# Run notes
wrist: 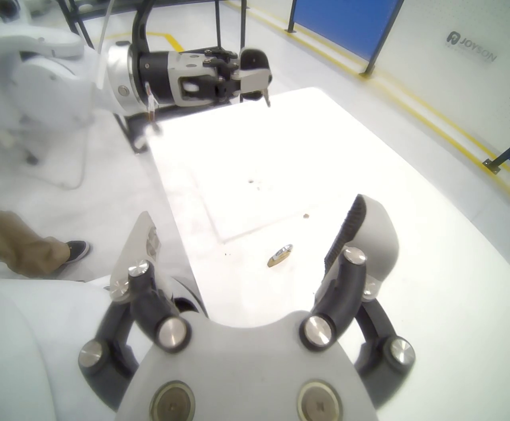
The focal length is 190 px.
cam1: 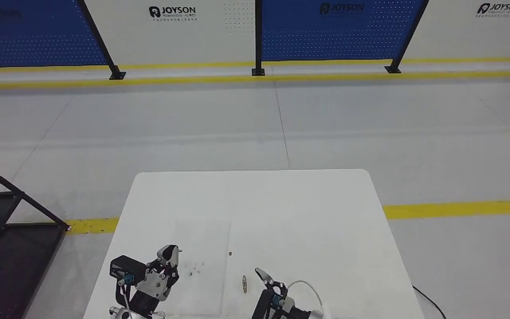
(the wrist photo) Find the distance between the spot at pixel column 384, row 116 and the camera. 1656 mm.
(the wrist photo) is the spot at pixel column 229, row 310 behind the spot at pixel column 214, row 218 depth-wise No.
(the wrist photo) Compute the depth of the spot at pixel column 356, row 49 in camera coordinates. 2064 mm.
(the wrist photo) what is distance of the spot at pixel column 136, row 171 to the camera 1108 mm.
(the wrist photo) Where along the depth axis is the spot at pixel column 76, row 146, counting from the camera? 1174 mm.
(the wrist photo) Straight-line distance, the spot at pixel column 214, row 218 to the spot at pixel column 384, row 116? 1957 mm.
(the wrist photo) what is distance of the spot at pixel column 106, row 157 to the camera 1135 mm.
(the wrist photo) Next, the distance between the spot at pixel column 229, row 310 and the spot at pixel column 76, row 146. 1500 mm.
